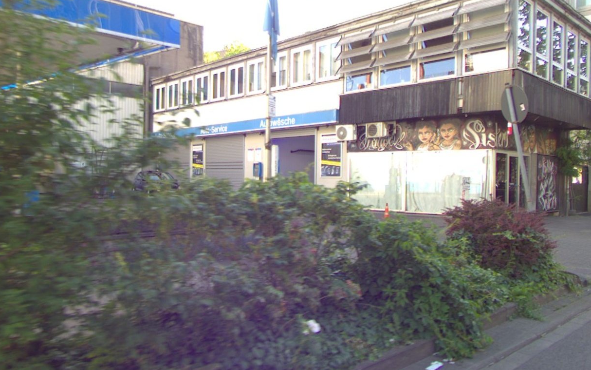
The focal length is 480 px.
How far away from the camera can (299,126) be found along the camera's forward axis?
21537 mm

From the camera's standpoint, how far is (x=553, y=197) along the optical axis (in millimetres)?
20536

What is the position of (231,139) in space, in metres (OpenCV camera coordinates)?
(-3.33, -2.25, 24.85)

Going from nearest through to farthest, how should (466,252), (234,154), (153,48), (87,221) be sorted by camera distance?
(153,48) < (87,221) < (466,252) < (234,154)

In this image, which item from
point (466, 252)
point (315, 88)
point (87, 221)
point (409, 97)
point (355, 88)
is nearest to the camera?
point (87, 221)

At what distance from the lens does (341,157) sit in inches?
792

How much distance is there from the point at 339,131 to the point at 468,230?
12.5 meters

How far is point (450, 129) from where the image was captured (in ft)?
58.3

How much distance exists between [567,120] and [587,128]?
3368 millimetres

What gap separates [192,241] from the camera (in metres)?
7.77

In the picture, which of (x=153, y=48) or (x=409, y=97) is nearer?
(x=153, y=48)

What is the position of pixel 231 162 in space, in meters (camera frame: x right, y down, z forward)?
(-3.33, -1.13, 24.84)

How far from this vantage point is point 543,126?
65.7 ft

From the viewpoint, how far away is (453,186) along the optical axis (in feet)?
58.5

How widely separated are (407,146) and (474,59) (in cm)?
386

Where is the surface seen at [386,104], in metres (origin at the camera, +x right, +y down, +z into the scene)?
(3.22, -2.79, 17.98)

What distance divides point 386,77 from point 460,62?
212 inches

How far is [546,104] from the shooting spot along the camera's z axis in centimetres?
1656

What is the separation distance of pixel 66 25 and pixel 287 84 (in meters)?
19.5

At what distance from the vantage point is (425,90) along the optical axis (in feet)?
55.5

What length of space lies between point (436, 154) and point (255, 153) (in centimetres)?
888

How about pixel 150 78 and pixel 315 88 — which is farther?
pixel 150 78

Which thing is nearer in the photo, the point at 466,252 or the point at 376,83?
the point at 466,252
